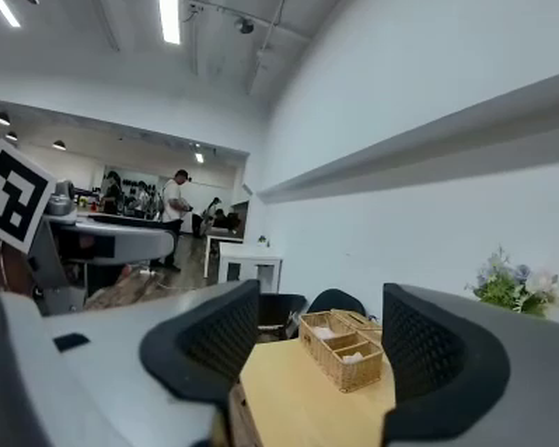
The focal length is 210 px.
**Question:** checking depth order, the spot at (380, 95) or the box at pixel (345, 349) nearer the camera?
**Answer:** The box at pixel (345, 349) is closer to the camera.

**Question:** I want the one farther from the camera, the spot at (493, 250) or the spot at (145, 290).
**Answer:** The spot at (145, 290) is farther.

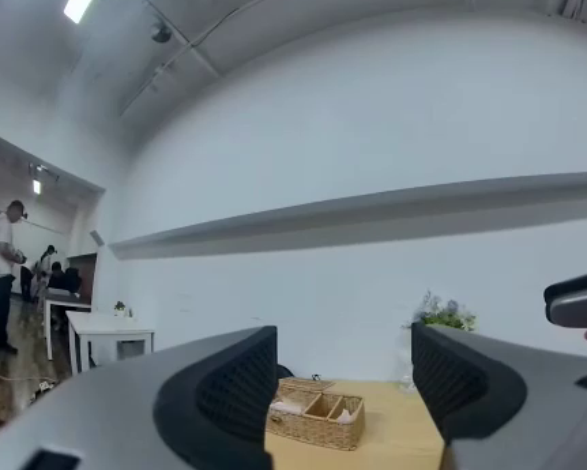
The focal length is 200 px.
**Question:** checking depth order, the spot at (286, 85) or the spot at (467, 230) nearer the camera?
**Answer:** The spot at (467, 230) is closer to the camera.

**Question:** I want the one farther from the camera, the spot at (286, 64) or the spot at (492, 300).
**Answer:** The spot at (286, 64) is farther.

